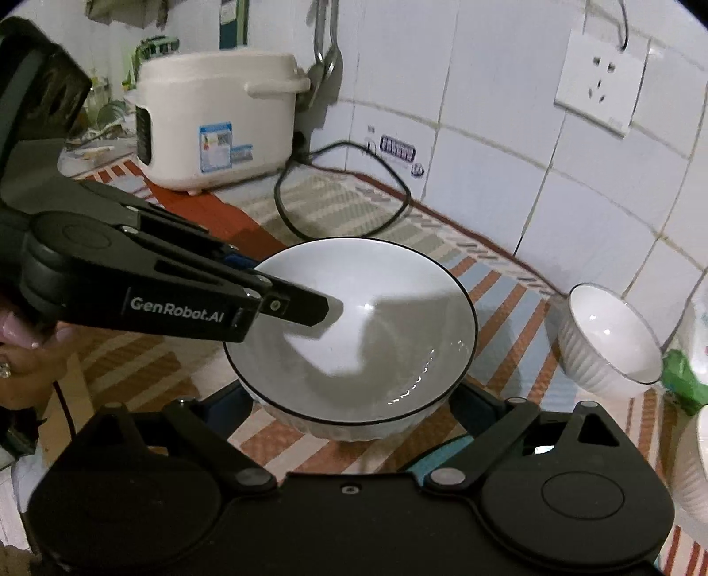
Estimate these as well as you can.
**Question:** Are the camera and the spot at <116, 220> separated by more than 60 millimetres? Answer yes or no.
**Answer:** yes

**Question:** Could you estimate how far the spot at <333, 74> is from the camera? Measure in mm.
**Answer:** approx. 431 millimetres

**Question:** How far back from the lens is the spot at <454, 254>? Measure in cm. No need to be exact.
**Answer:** approx. 37 centimetres

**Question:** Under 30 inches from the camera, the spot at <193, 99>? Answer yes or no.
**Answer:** yes

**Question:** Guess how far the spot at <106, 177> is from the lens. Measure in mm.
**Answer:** approx. 493 millimetres

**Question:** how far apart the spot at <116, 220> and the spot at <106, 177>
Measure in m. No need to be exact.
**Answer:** approx. 0.59 metres

